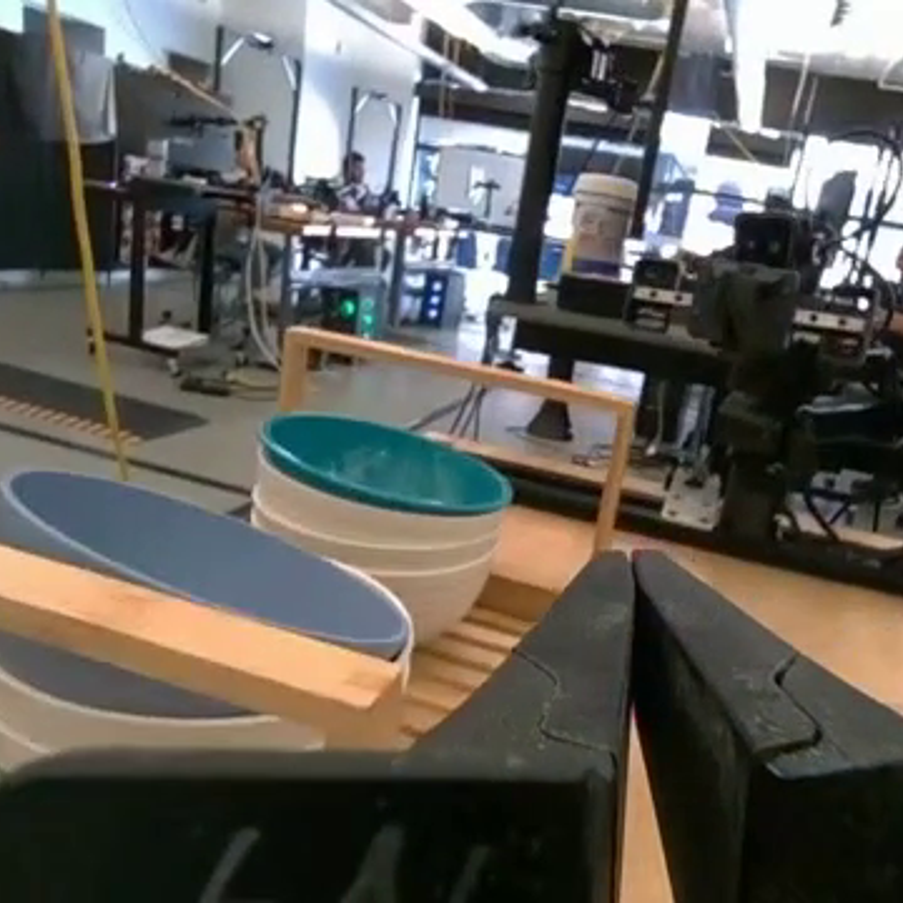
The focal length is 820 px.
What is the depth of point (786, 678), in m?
0.07
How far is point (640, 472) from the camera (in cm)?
91.8
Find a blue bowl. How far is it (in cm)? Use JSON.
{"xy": [104, 525], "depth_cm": 30.9}
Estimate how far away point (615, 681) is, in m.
0.07
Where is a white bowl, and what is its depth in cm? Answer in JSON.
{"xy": [332, 515], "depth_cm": 41.9}
